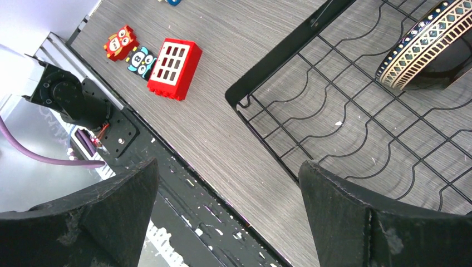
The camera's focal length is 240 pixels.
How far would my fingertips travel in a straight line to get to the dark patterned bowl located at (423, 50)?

22 centimetres away.

